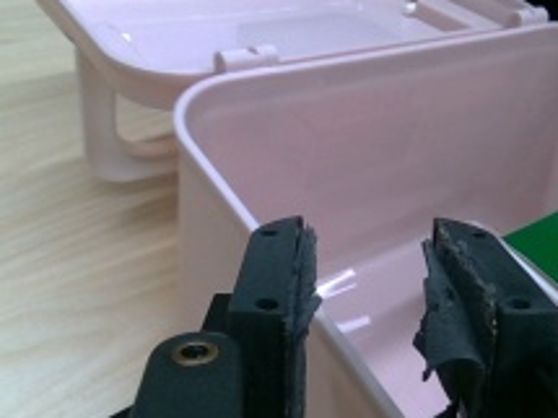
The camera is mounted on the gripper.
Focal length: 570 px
Out of the spot at pixel 190,22 and the spot at pixel 382,416, the one further from the camera is the spot at pixel 190,22.
Of the spot at pixel 286,61 and the spot at pixel 146,263, the camera is closer to the spot at pixel 286,61.
In this image, the spot at pixel 71,367 is behind the spot at pixel 221,136 by roughly 5.2 cm.
The distance between the lens and the spot at pixel 9,42 is 40.0 cm.
The actual distance between the spot at pixel 382,416 and the spot at pixel 71,367 is close to 17.8 cm.
